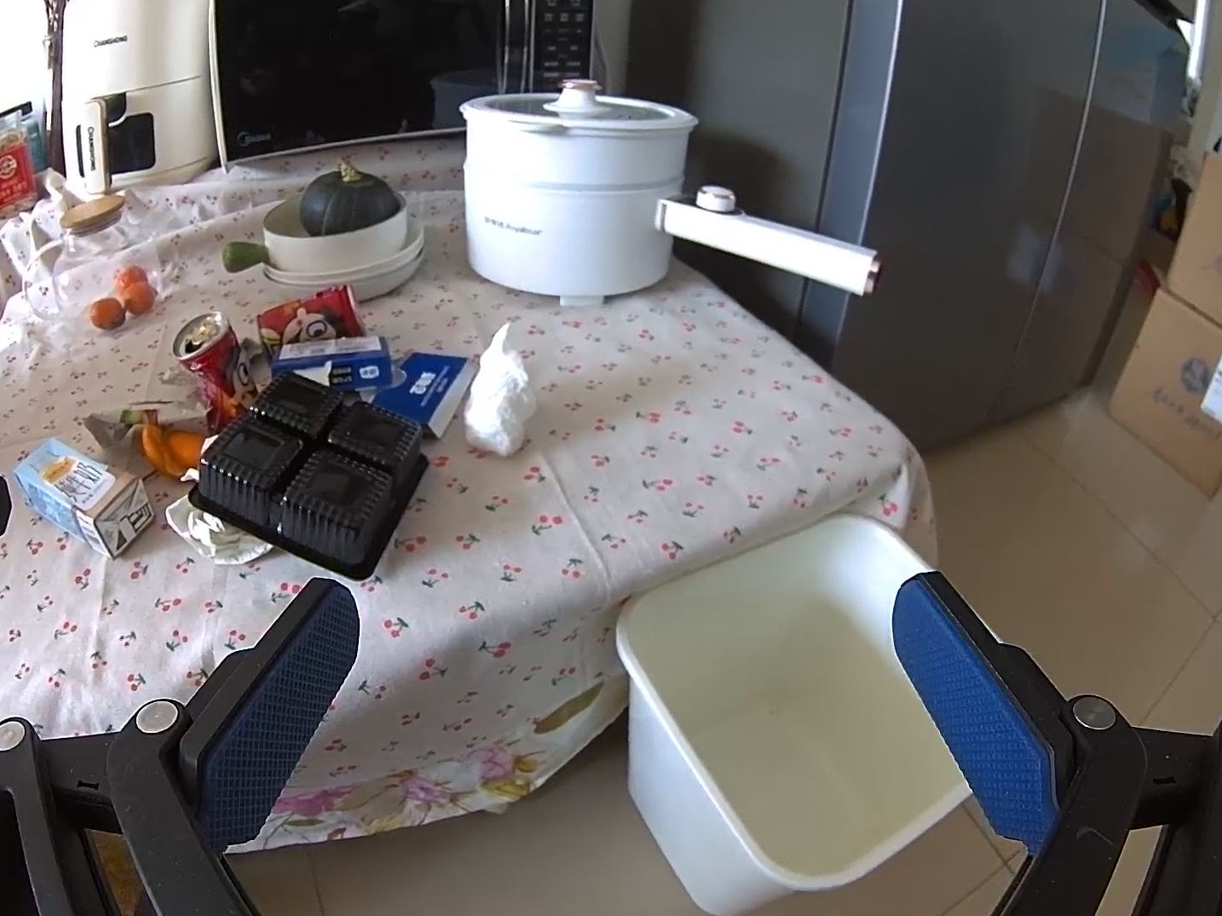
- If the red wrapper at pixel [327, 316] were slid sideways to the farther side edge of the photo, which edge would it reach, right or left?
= right
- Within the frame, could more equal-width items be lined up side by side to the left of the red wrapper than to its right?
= no
